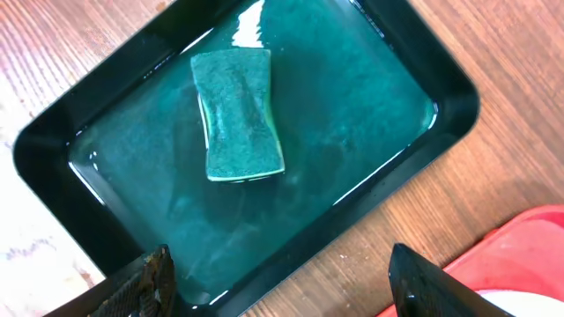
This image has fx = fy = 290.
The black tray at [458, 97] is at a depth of 204 mm.
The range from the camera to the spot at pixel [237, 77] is 197 mm.
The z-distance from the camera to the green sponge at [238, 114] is 198 mm.
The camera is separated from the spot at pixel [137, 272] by 77 mm.
